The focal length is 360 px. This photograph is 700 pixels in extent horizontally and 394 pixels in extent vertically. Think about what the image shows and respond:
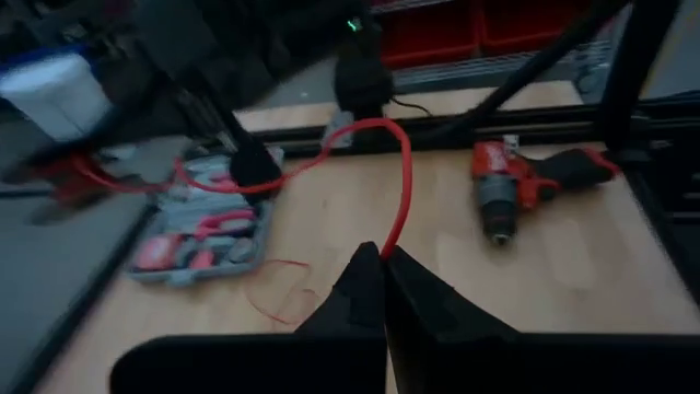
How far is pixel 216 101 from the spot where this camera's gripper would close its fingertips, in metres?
0.168

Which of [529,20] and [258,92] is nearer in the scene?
[258,92]

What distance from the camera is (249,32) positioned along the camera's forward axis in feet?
0.684

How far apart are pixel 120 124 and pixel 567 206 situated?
0.491 metres

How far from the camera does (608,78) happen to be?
469 mm

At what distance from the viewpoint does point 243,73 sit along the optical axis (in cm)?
20.6

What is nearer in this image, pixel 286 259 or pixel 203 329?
pixel 203 329

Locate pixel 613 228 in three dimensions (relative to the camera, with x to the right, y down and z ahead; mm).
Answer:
(314, 34, 423)

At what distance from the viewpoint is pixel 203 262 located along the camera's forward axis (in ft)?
1.610

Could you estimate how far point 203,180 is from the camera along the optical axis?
2.055 ft

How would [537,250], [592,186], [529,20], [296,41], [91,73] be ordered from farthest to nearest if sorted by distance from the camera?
[91,73] → [529,20] → [592,186] → [537,250] → [296,41]

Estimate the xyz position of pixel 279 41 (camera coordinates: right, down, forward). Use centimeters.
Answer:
(-4.5, -9.9, 21.9)

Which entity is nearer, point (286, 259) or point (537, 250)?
point (537, 250)

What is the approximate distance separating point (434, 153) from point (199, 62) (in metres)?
0.445

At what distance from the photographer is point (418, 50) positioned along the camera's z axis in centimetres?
179.6

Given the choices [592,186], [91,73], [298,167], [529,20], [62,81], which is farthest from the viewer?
[91,73]

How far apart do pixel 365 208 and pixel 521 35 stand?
1.607 metres

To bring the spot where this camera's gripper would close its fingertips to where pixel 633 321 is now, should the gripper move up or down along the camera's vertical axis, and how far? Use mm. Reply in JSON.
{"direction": "down", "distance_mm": 101}

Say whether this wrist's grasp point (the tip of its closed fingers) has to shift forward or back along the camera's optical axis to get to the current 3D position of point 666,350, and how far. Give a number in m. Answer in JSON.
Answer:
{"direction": "back", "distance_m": 0.074}

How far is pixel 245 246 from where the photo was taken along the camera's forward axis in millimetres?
496

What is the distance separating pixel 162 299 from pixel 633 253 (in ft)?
1.942

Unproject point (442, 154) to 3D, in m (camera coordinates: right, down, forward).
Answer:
(0.147, -0.074, 0.578)

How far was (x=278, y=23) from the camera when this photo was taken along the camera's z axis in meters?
0.216

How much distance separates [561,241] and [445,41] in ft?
5.255

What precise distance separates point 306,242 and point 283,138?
25.7 centimetres

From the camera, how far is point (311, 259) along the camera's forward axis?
483 mm

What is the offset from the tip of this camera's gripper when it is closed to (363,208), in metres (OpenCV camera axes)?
(0.007, -0.007, 0.420)
